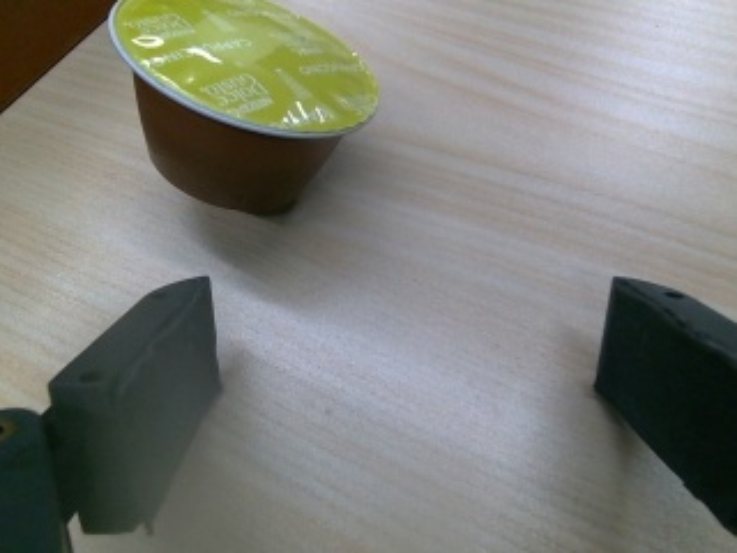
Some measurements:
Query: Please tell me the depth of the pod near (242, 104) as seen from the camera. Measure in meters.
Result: The camera is 0.087m from the pod near (242, 104).
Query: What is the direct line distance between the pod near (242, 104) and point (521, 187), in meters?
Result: ~0.074m
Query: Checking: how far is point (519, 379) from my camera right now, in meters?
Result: The camera is 0.105m from point (519, 379).
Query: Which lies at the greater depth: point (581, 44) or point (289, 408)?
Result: My answer is point (581, 44).
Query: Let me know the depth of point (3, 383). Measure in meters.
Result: The camera is 0.104m from point (3, 383).
